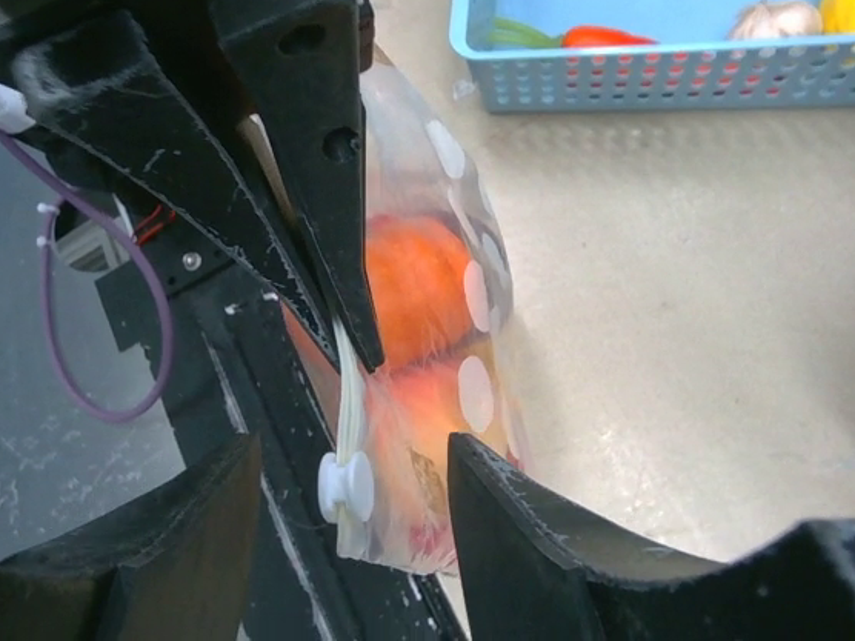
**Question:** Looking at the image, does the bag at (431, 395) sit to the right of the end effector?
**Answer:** yes

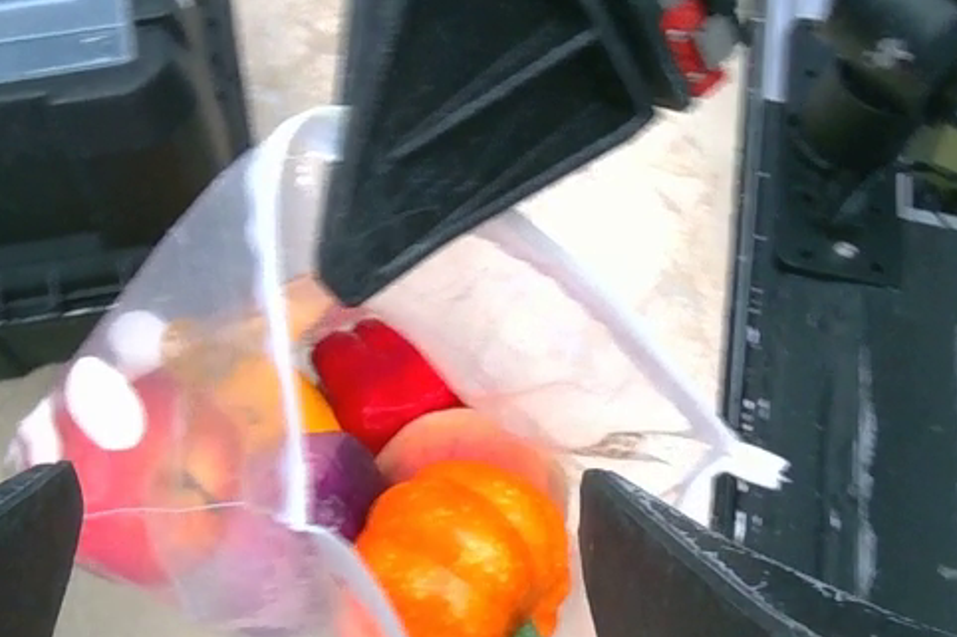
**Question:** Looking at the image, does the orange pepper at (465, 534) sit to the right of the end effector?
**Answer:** yes

